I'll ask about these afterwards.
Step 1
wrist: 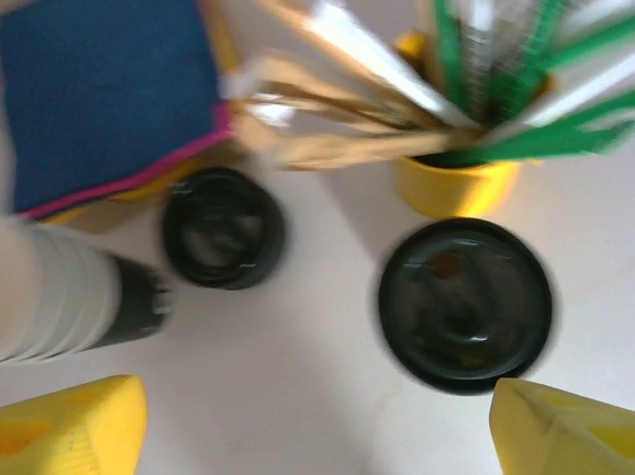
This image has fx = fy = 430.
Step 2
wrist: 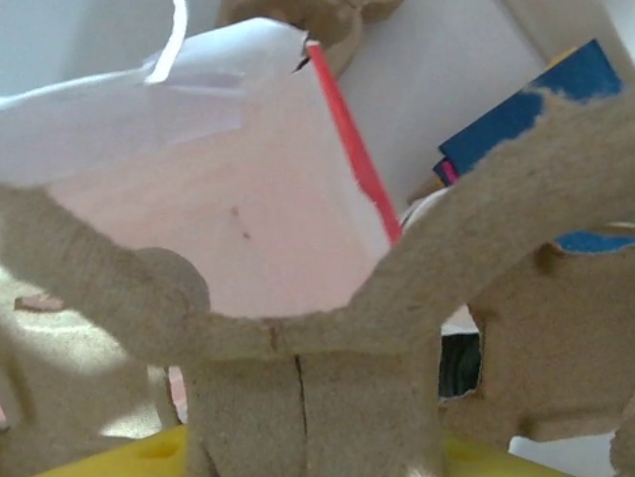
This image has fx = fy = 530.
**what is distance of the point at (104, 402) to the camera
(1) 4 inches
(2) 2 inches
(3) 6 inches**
1

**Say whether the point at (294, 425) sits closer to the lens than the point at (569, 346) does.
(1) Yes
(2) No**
1

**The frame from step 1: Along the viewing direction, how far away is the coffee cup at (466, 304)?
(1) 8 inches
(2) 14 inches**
1

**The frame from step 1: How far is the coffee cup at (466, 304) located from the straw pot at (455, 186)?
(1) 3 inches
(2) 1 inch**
1

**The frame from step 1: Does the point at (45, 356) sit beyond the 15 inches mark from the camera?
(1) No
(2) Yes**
1

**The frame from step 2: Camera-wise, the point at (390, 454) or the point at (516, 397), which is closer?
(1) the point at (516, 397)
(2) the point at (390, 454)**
2

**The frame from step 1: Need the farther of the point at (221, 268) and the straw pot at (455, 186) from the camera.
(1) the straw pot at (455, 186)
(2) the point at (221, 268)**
2

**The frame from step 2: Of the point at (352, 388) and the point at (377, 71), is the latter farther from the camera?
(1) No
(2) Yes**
2

